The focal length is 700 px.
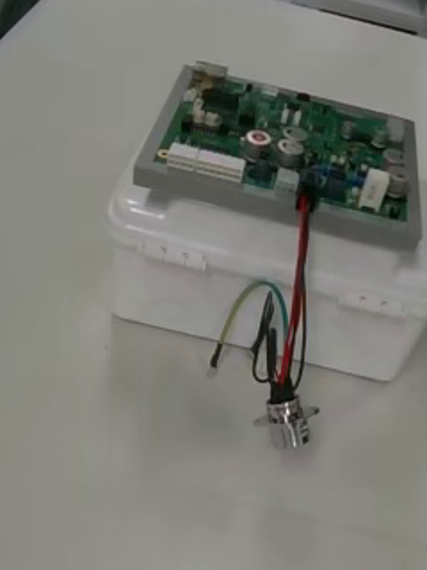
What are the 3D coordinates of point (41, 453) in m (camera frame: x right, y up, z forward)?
(-0.117, -0.115, 0.476)

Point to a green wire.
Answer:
[233,309]

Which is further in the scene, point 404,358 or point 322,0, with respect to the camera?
point 322,0

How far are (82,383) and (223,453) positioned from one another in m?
0.119

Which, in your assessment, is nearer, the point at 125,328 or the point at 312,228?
the point at 312,228

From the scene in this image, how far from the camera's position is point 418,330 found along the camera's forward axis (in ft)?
1.682

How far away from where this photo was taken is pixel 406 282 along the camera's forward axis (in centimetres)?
49.1

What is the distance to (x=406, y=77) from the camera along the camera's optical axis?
105.6 cm

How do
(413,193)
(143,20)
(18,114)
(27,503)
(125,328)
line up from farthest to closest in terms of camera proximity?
(143,20) → (18,114) → (125,328) → (413,193) → (27,503)

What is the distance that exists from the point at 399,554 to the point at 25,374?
0.299 metres

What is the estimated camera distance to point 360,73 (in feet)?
3.392

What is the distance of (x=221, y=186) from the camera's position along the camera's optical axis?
18.54 inches

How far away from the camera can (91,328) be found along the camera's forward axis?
1.875 ft

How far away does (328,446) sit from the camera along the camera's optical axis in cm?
51.6

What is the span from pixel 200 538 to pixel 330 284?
0.646 ft

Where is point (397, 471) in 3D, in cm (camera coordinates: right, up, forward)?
(13.8, -14.0, 50.8)

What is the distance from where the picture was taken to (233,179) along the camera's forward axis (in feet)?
1.569

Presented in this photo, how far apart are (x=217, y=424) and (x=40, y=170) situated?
35.1 cm
